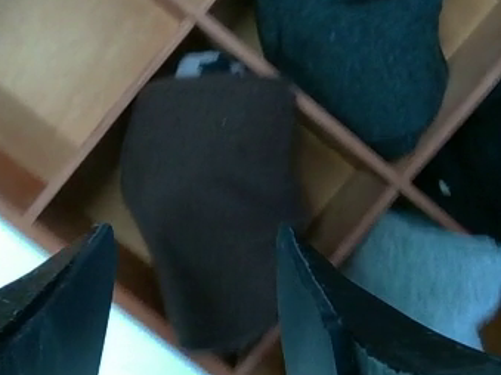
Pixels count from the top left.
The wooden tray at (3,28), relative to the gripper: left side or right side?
Pretty sure it's left.
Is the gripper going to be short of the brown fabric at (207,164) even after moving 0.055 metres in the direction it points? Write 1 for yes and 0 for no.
0
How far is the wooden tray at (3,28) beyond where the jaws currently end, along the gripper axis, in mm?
Around 96 millimetres forward.
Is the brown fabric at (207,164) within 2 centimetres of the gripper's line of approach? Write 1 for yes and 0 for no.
1
